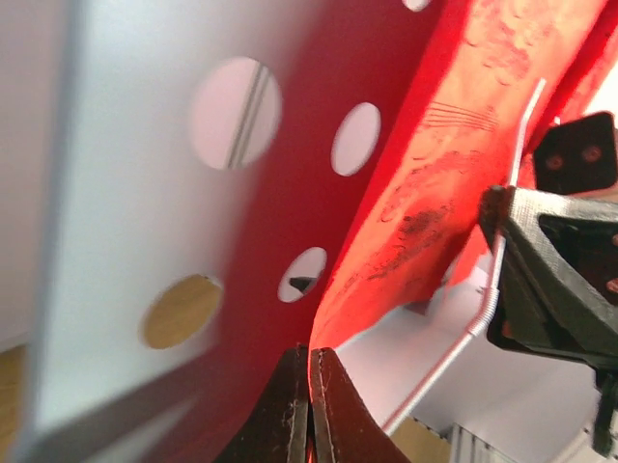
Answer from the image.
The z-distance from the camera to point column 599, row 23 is 187 millimetres.
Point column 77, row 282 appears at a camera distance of 62 millimetres.
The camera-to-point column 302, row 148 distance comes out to 87 millimetres.
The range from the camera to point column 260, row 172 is 80 millimetres.
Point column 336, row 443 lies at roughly 54 millimetres from the camera.
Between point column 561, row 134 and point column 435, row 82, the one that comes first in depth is point column 435, row 82.
